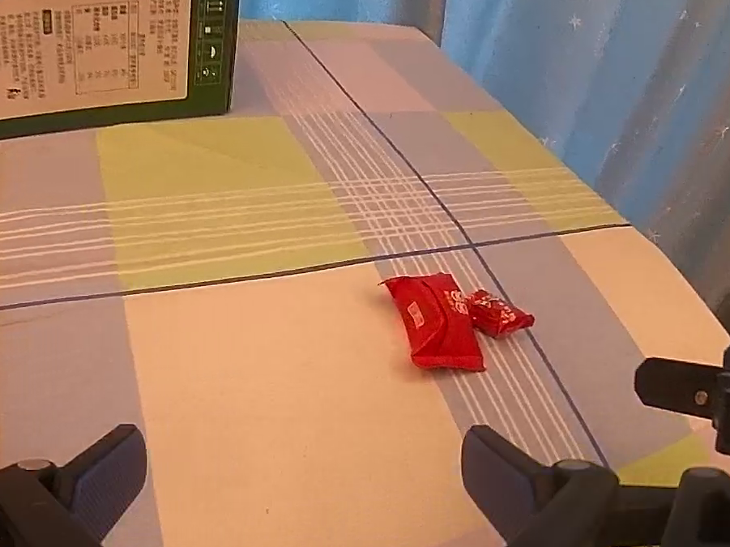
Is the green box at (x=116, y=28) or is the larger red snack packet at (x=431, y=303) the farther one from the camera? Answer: the green box
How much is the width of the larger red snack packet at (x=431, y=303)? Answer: around 3.4cm
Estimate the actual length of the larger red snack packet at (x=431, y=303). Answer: around 5.2cm
